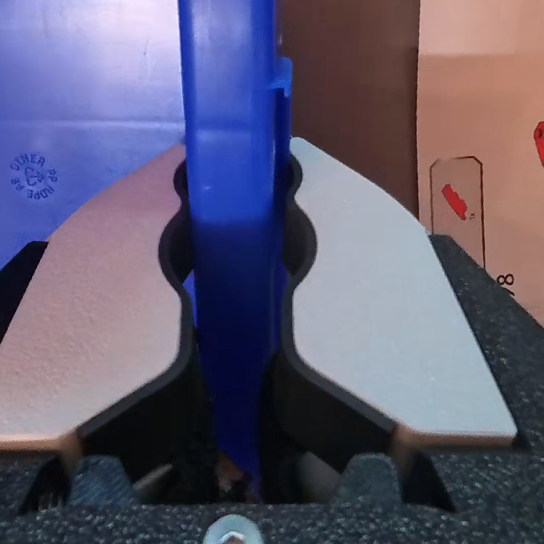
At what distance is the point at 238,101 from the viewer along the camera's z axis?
8.7 centimetres

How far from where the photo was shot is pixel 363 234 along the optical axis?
97 mm

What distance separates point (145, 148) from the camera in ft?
0.498

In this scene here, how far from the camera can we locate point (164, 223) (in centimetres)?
9.7

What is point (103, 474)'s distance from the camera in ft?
0.207

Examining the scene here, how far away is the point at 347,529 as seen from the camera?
0.057 metres

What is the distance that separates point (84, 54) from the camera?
13.7 centimetres
